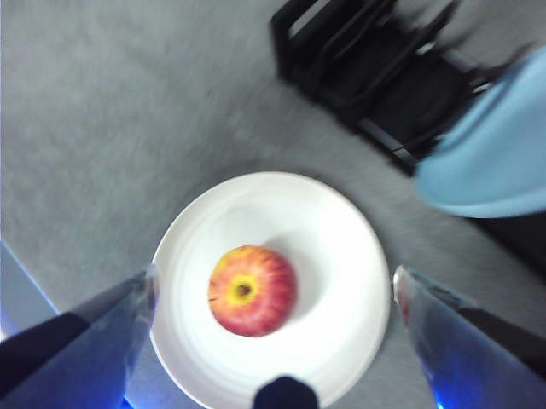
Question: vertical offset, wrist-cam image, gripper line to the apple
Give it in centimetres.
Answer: Down 8.0 centimetres.

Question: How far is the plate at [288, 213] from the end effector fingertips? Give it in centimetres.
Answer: 21.9 centimetres.

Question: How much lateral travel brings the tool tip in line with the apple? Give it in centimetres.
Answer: Left 1.9 centimetres.

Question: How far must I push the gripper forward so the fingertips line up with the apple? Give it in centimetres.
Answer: 12.2 centimetres.

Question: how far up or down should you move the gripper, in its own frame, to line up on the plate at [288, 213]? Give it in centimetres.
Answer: Down 6.3 centimetres.

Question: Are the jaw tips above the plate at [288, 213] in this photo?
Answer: No.

